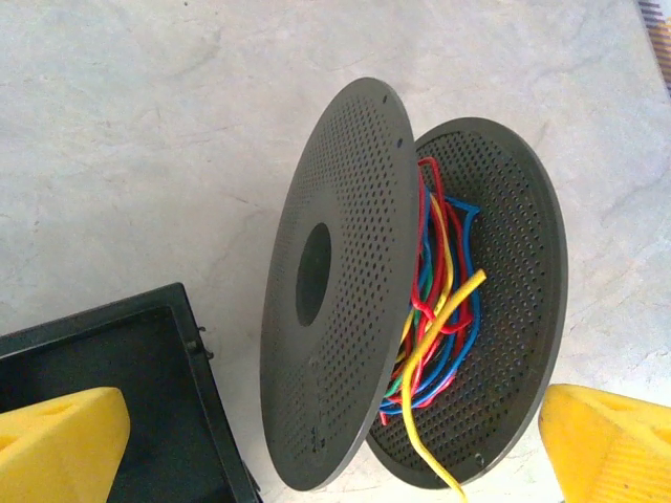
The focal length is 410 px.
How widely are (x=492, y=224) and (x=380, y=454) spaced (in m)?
0.145

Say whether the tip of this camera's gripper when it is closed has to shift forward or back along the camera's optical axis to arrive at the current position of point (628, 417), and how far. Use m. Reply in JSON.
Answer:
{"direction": "back", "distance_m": 0.021}

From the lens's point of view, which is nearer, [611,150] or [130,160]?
[130,160]

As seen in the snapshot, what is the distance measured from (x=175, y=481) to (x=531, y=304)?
0.243 meters

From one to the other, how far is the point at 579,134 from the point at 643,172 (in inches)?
4.33

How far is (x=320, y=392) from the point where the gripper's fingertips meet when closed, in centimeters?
7.9

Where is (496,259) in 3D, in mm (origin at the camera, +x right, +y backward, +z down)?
(72, -177, 3)

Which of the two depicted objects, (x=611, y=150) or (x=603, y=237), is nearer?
(x=603, y=237)

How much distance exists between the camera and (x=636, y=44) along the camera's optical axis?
0.535m

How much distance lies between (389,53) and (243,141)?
0.564 ft

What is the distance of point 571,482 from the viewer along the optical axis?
83 millimetres

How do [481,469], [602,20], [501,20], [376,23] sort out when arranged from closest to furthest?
[481,469]
[376,23]
[501,20]
[602,20]

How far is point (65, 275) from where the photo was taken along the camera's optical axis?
262 millimetres

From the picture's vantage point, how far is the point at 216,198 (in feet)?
1.002

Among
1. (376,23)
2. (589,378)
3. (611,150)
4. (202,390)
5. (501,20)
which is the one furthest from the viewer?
(611,150)

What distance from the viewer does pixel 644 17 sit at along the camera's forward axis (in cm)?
61.3

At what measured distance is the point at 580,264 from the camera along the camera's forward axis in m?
0.432

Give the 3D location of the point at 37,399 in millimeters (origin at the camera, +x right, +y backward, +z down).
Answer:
(-175, -244, 88)

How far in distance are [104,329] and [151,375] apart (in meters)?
0.076

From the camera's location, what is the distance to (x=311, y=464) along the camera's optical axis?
16.2 cm

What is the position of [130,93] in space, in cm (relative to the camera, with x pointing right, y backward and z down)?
(-14.4, -29.5, -11.5)

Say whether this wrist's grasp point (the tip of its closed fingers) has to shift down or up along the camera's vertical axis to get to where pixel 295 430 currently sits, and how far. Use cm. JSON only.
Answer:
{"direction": "down", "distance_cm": 4.5}

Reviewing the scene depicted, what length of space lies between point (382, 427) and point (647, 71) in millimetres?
593

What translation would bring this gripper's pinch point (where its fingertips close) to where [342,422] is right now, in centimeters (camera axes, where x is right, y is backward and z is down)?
(0.4, -5.3, 2.5)

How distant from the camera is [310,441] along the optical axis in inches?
6.61

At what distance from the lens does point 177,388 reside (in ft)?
0.893

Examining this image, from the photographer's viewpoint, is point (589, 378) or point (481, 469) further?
point (589, 378)
